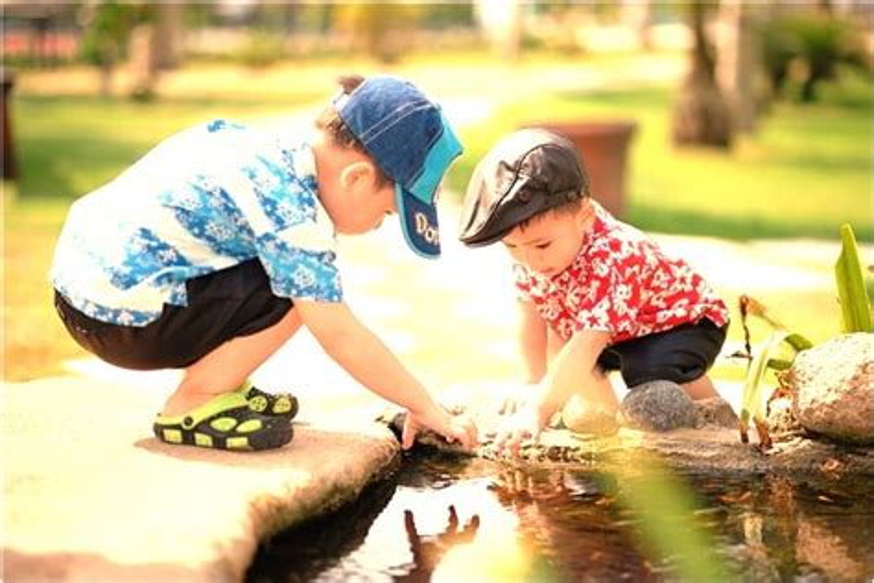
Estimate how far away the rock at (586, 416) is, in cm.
403.1
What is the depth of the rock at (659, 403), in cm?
404.7
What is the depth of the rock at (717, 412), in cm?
414.5
